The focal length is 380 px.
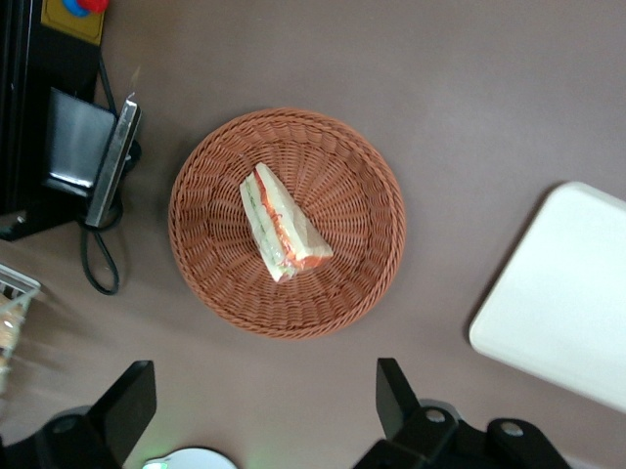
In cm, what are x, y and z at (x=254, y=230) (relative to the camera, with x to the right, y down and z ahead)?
(-7.0, -1.1, 43.6)

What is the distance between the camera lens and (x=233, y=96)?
1.577 ft

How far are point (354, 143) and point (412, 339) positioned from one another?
306mm

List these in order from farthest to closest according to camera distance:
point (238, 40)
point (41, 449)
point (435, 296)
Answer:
point (435, 296), point (238, 40), point (41, 449)

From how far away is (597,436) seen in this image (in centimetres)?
59.5

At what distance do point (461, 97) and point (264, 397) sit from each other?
520 mm

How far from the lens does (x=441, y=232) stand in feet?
1.700

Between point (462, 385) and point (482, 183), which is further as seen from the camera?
point (462, 385)

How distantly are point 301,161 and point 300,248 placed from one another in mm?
135

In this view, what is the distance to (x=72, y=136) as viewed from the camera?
0.436m

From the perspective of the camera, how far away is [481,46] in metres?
0.454

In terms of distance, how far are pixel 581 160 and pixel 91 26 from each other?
618 mm

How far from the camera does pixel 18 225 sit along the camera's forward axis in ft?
1.361

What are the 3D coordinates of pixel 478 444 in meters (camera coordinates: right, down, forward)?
(0.045, 0.056, 0.103)

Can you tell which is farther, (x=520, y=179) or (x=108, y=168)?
(x=520, y=179)

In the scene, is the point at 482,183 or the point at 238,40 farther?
the point at 482,183

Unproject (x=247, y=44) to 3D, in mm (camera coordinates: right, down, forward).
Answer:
(-84, -240, 464)

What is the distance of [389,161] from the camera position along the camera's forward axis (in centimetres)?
49.5

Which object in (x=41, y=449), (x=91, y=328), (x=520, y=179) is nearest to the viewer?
(x=41, y=449)

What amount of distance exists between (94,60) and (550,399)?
2.607 feet

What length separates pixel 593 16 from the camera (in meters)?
0.442

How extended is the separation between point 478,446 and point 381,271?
1.245ft

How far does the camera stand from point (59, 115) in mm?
424
